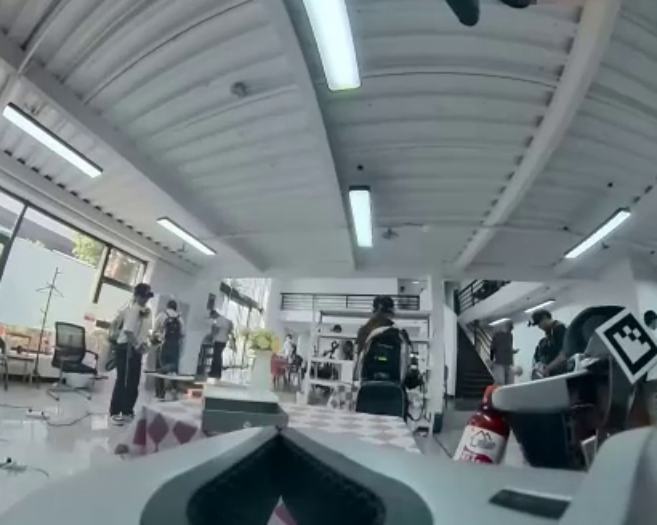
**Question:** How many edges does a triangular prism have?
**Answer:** Nine edges

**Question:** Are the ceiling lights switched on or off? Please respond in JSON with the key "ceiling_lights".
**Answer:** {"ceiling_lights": "on"}

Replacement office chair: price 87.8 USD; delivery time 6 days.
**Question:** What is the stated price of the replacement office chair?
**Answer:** 87.8 USD

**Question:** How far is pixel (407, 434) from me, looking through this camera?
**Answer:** 2.2 feet

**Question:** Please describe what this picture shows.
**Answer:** The picture shows a bright, spacious indoor area with a corrugated white ceiling and strip lights, where several people stand around beyond a table with a checkered cloth.

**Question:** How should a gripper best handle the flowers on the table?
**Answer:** Gently, holding the vase, not the blooms

